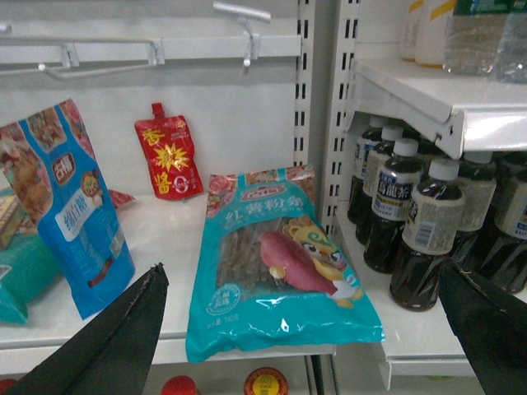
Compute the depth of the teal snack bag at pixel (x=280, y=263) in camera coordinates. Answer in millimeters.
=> 394 millimeters.
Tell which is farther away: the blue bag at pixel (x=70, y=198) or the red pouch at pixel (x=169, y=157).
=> The red pouch.
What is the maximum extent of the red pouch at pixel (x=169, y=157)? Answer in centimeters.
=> 17.3 centimeters.
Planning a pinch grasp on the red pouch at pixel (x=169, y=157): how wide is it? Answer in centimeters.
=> 8.9 centimeters.
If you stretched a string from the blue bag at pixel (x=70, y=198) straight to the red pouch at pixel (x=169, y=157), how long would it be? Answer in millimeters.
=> 263 millimeters.
